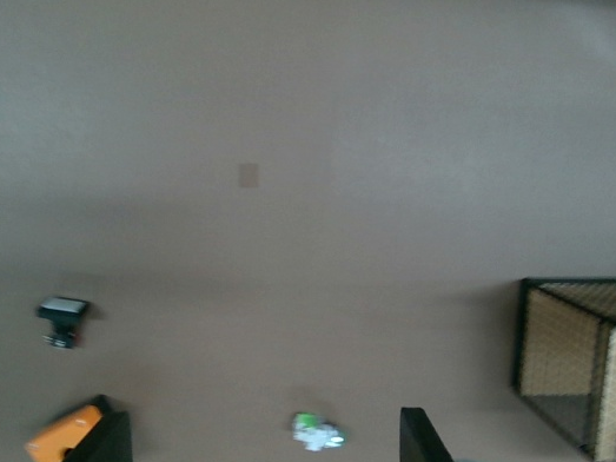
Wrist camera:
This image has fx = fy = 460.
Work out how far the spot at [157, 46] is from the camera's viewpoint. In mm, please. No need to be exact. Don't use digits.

Five hundred thirty-six millimetres

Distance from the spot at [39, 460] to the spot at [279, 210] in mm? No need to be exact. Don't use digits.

Four hundred twenty-one millimetres

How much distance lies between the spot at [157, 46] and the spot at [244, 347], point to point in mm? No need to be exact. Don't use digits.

Three hundred eighty-five millimetres

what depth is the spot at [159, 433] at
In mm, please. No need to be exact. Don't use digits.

Six hundred one millimetres

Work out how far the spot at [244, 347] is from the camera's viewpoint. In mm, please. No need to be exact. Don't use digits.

Five hundred ninety-four millimetres

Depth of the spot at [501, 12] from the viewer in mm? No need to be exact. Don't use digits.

Five hundred sixty millimetres

